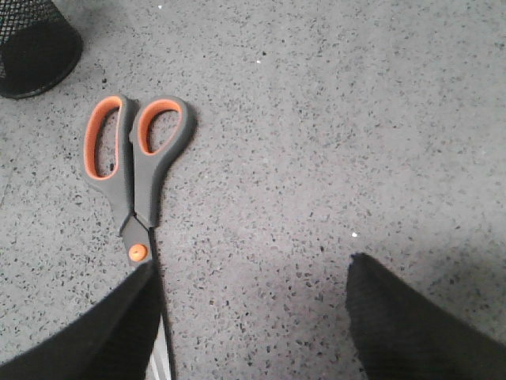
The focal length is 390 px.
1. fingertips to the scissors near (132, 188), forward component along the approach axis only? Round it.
13 centimeters
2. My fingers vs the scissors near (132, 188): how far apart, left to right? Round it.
Left by 8 centimeters
